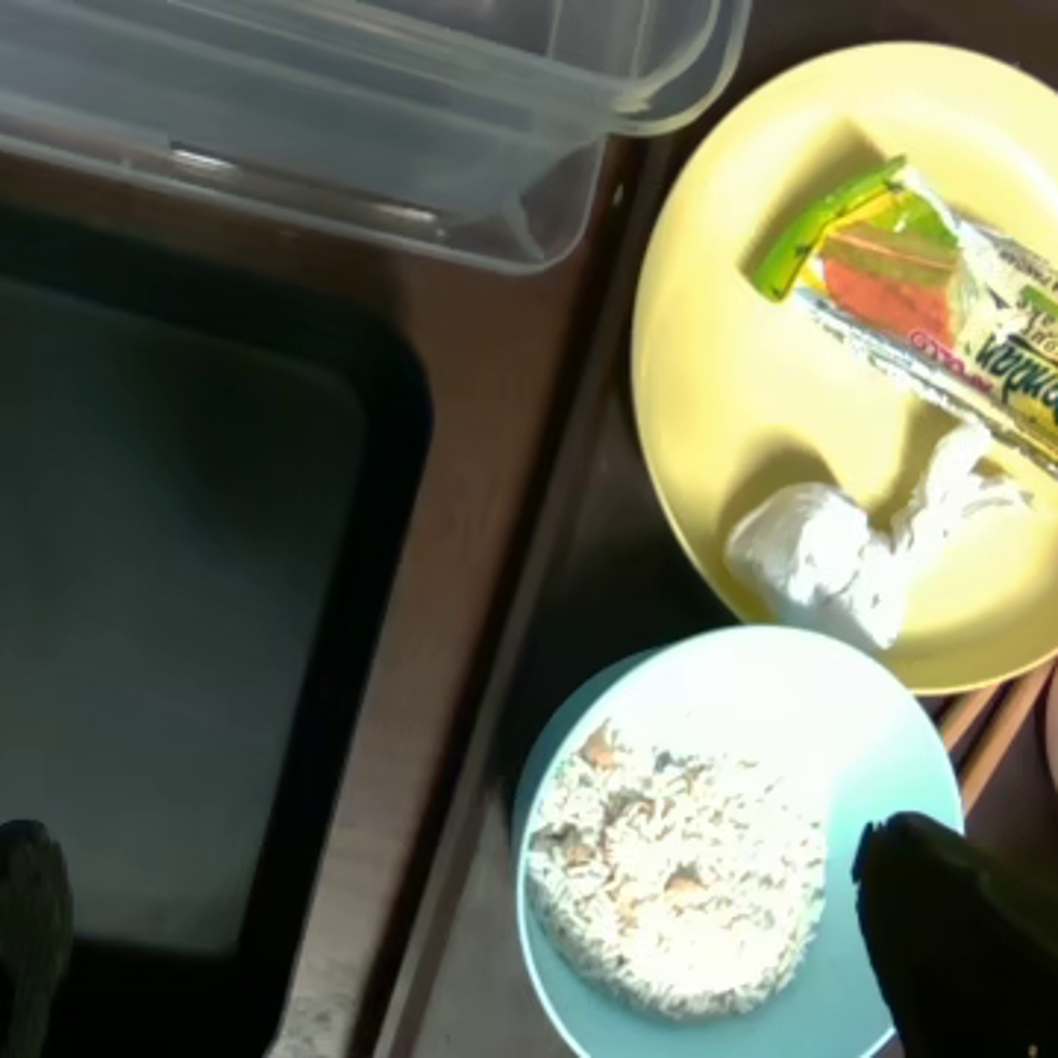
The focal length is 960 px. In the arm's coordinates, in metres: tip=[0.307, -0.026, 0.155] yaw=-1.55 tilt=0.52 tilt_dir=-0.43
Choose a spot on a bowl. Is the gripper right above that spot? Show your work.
Bowl: pixel (786, 689)
Spot straight below the gripper: (305, 663)
Gap right in the image ≈ 0.123 m
Gap up in the image ≈ -0.006 m
Image right, in the arm's axes = (cos(yaw), sin(yaw)) = (cos(-1.55), sin(-1.55)) = (0.021, -1.000)
Image up, in the arm's axes = (-sin(yaw), cos(yaw)) = (1.000, 0.021)
Move = gap right * image right + gap up * image up = 0.123 * (0.021, -1.000) + (-0.006) * (1.000, 0.021) = (-0.003, -0.123) m
Target = tip + move = (0.307, -0.026) + (-0.003, -0.123) = (0.304, -0.149) m
Distance to move = sqrt((-0.003)^2 + (-0.123)^2) = 0.123 m
Lined up (within 0.02 m)? 0.123 >= 0.02, so no
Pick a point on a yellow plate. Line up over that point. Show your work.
Yellow plate: pixel (774, 412)
Spot straight below the gripper: (305, 663)
Gap right in the image ≈ 0.135 m
Gap up in the image ≈ 0.071 m
Image right, in the arm's axes = (cos(yaw), sin(yaw)) = (cos(-1.55), sin(-1.55)) = (0.021, -1.000)
Image up, in the arm's axes = (-sin(yaw), cos(yaw)) = (1.000, 0.021)
Move = gap right * image right + gap up * image up = 0.135 * (0.021, -1.000) + 0.071 * (1.000, 0.021) = (0.074, -0.134) m
Target = tip + move = (0.307, -0.026) + (0.074, -0.134) = (0.381, -0.160) m
Distance to move = sqrt(0.074^2 + (-0.134)^2) = 0.153 m
Lined up before the move (within 0.02 m)? 0.153 >= 0.02, so no
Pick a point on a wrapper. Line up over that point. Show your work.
Wrapper: pixel (950, 307)
Spot straight below the gripper: (305, 663)
Gap right in the image ≈ 0.190 m
Gap up in the image ≈ 0.105 m
Image right, in the arm's axes = (cos(yaw), sin(yaw)) = (cos(-1.55), sin(-1.55)) = (0.021, -1.000)
Image up, in the arm's axes = (-sin(yaw), cos(yaw)) = (1.000, 0.021)
Move = gap right * image right + gap up * image up = 0.190 * (0.021, -1.000) + 0.105 * (1.000, 0.021) = (0.109, -0.188) m
Target = tip + move = (0.307, -0.026) + (0.109, -0.188) = (0.416, -0.214) m
Distance to move = sqrt(0.109^2 + (-0.188)^2) = 0.217 m
Lined up before the move (within 0.02 m)? 0.217 >= 0.02, so no
